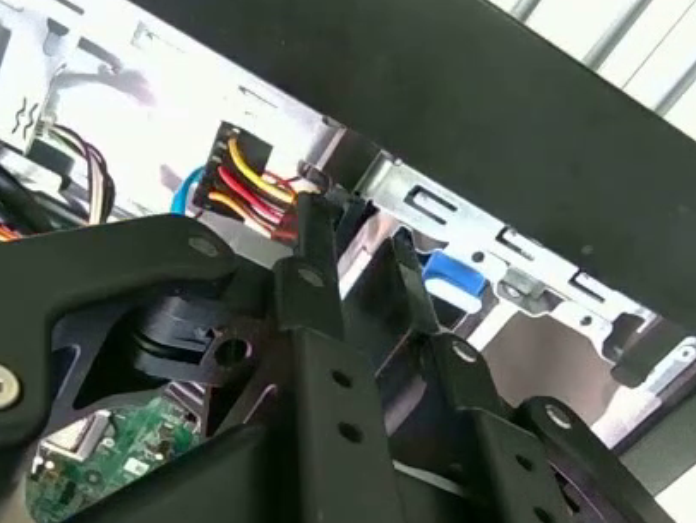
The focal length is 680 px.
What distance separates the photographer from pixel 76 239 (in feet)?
0.309

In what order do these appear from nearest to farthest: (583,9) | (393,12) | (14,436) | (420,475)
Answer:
(14,436), (420,475), (393,12), (583,9)

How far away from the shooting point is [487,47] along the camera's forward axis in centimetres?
13.8

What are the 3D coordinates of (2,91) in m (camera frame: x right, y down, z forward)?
(-0.133, -0.065, 0.253)

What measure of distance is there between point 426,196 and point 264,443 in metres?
0.087

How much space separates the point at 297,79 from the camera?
0.463 feet

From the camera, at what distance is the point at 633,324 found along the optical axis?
0.583 feet

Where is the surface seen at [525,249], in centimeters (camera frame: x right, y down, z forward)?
(4.1, -0.3, 16.3)

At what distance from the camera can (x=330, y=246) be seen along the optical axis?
139mm

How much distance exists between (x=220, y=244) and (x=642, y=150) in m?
0.092

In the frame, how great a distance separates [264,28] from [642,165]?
0.084m

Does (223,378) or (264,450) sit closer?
(264,450)

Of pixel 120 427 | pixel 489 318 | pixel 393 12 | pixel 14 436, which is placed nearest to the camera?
pixel 14 436

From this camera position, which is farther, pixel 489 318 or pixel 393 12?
pixel 489 318

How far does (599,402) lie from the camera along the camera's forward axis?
7.71 inches

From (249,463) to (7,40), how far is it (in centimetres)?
22.8

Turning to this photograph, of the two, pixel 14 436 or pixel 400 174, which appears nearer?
pixel 14 436

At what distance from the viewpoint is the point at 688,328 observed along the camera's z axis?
16.7 cm

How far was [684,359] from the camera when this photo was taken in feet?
0.585

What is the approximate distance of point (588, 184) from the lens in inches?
5.96

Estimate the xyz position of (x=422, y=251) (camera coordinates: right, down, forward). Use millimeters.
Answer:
(19, -2, 177)

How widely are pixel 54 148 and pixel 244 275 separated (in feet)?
0.801

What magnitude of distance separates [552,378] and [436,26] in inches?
6.03
